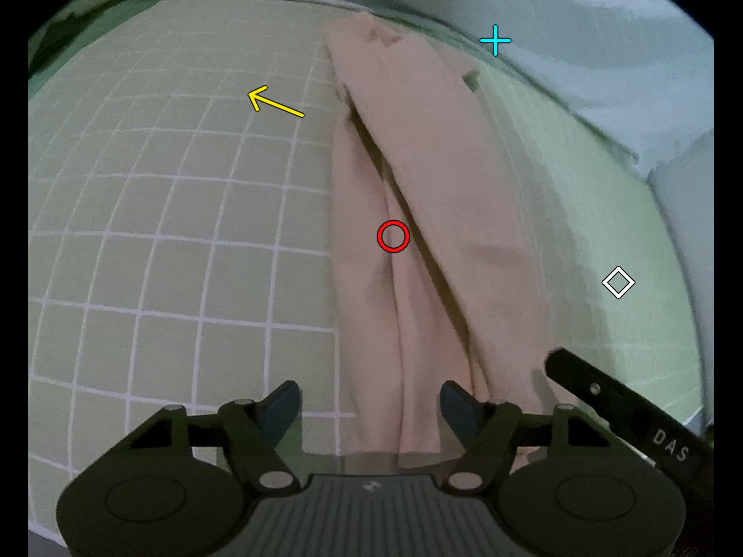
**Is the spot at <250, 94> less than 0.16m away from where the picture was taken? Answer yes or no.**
no

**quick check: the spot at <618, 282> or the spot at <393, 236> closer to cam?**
spot at <393, 236>

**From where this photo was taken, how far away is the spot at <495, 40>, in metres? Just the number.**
0.353

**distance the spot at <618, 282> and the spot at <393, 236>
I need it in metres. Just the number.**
0.322

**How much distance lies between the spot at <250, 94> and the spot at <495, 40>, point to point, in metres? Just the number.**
0.420

